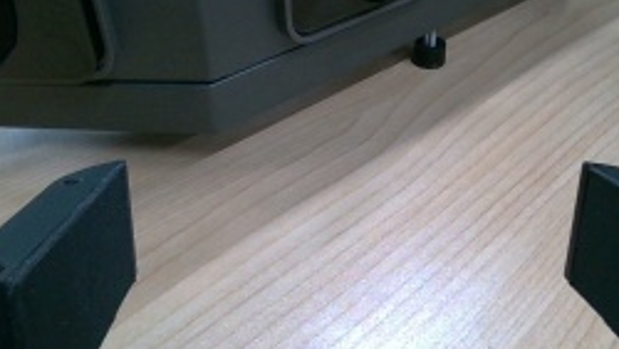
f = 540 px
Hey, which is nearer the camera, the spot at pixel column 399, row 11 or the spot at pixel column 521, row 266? spot at pixel column 521, row 266
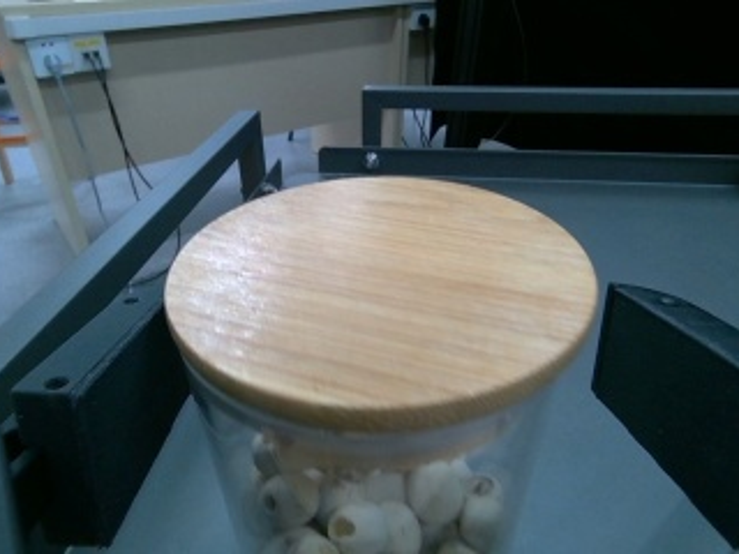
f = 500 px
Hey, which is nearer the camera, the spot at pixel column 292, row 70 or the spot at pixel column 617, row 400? spot at pixel column 617, row 400
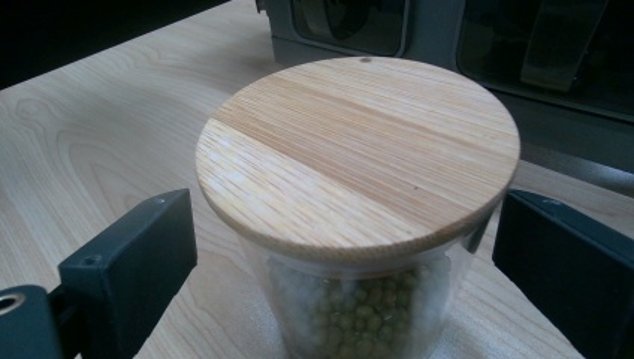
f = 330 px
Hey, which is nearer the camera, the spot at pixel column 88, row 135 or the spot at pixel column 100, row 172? spot at pixel column 100, row 172
